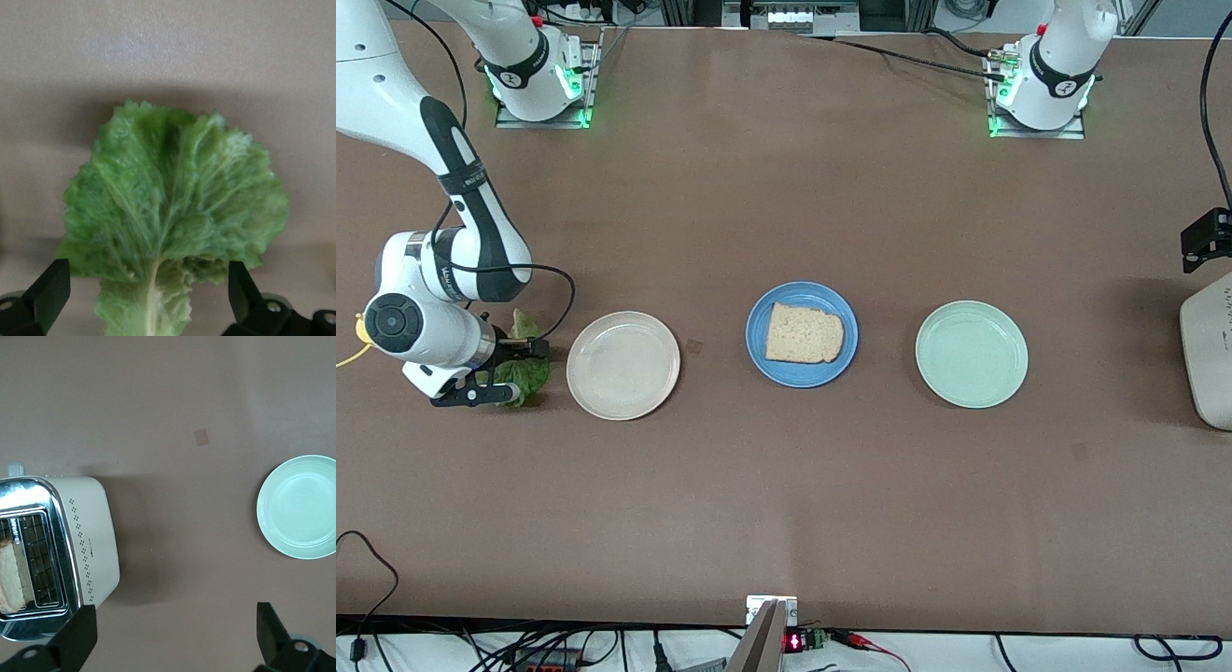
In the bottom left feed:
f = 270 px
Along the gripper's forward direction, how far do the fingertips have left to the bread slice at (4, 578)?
The bread slice at (4, 578) is 7.8 inches ahead.

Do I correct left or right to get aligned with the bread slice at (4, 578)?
It's left for the bread slice at (4, 578).

